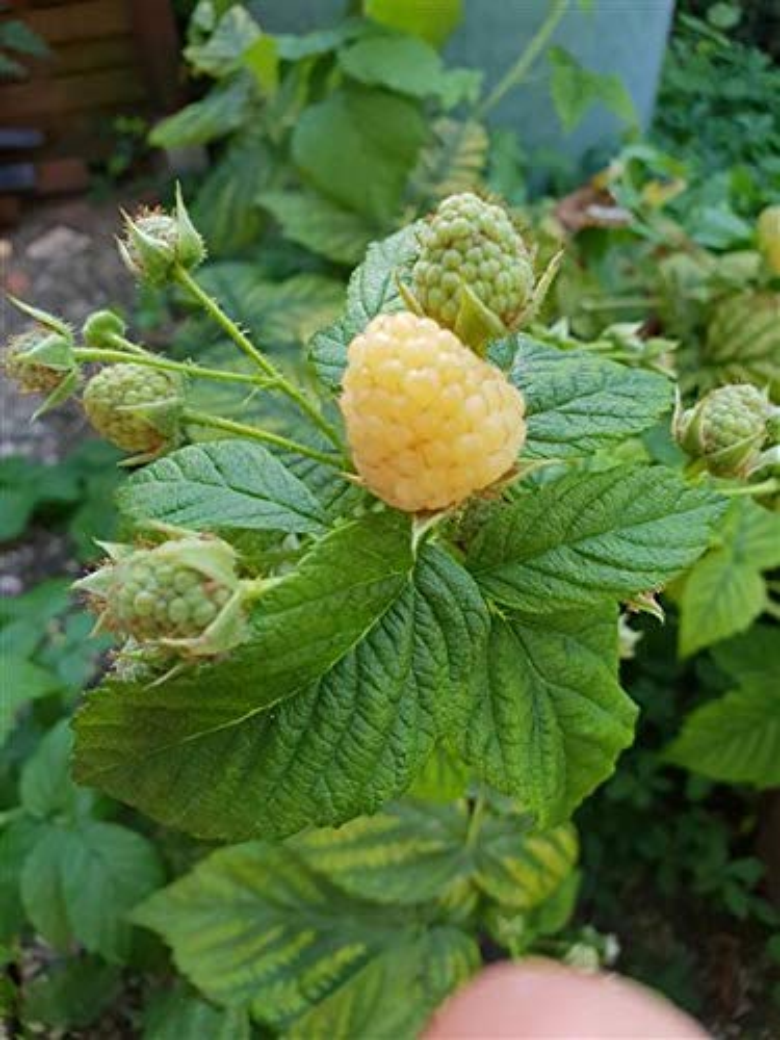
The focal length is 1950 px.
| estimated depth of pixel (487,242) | 22.4 centimetres |
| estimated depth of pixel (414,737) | 24.0 centimetres |
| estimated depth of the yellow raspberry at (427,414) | 21.7 centimetres |
